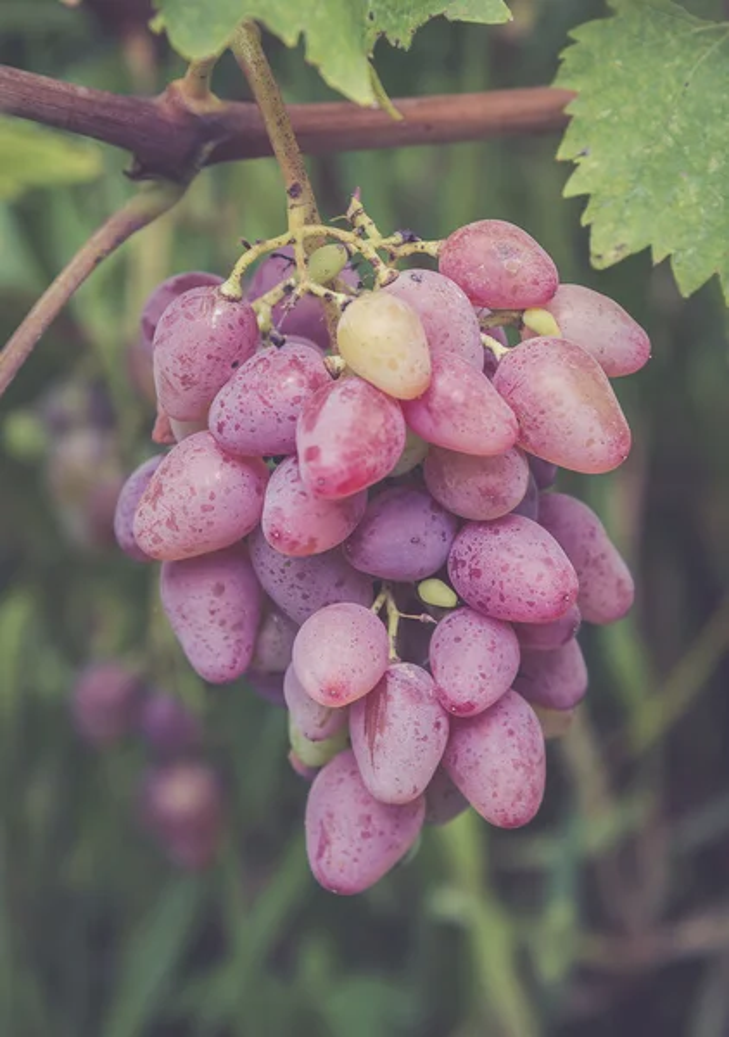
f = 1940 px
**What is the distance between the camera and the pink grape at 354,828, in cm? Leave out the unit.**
47

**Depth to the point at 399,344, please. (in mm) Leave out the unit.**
426

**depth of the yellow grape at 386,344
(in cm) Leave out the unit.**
43

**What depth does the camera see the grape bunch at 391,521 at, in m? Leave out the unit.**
0.45

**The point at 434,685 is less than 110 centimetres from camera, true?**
Yes.

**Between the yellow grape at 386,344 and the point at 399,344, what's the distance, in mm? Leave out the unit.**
3

